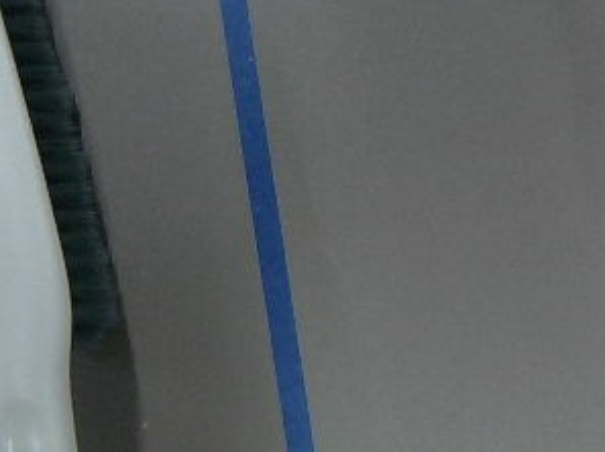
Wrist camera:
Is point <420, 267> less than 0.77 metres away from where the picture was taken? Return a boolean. True
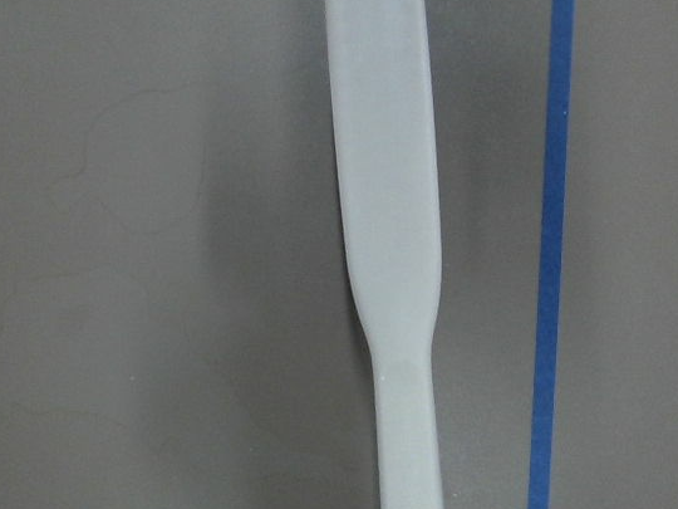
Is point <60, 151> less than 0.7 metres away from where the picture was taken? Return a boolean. True
